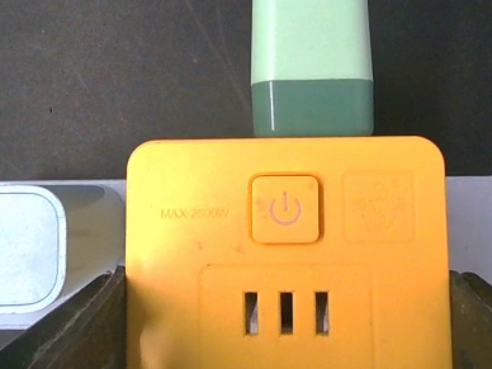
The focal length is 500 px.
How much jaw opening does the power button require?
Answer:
1.2 centimetres
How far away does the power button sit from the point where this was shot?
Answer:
9.0 centimetres
